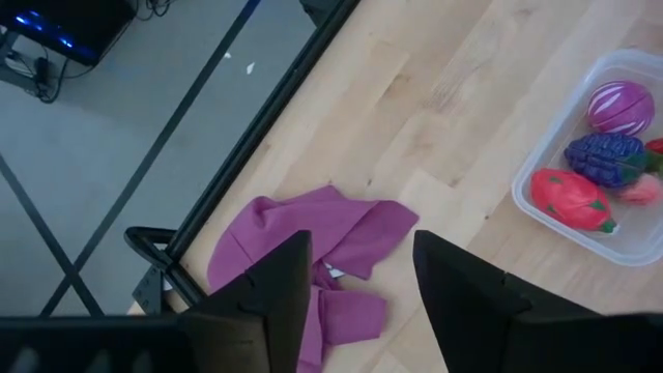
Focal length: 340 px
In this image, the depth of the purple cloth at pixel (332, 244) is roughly 15.4 inches.
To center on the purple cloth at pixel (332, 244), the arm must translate left.
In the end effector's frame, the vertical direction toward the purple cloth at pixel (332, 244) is down.
